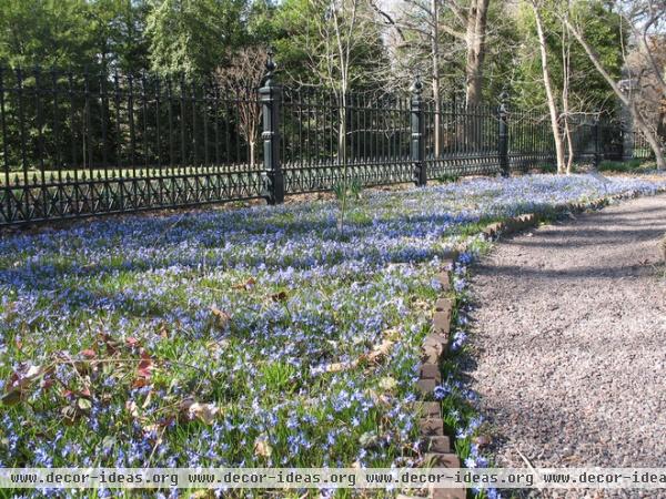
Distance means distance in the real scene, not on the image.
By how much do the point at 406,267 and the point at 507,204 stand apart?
418cm

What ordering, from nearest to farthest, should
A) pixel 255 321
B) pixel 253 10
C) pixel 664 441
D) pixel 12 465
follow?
pixel 12 465, pixel 664 441, pixel 255 321, pixel 253 10

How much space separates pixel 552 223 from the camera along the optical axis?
832 cm

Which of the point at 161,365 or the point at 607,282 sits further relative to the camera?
the point at 607,282

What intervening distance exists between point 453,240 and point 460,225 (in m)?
0.85

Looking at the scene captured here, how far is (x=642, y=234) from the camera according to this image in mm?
7031

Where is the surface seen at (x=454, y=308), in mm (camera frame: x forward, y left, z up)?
(3932, -751, -367)

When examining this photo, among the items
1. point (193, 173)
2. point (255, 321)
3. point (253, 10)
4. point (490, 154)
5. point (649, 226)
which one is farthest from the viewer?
point (253, 10)

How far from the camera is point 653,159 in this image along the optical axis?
27562 mm

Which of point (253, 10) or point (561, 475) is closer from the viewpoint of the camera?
point (561, 475)

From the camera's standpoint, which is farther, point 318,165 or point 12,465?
point 318,165

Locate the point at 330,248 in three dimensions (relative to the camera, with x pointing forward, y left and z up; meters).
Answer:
(5.34, 0.02, 0.00)

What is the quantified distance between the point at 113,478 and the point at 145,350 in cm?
103

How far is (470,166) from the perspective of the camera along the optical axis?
54.4ft

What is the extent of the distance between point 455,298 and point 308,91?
26.2ft

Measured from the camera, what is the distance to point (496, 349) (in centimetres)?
346

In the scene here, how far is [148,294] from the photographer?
3951 millimetres

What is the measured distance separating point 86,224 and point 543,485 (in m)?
6.86

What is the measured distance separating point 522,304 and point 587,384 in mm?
1425

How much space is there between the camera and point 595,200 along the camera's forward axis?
10125 mm

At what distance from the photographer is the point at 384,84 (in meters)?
25.3

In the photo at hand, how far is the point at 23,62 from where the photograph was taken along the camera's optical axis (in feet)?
104

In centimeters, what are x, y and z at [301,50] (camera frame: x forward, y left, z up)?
(3095, 154, 969)
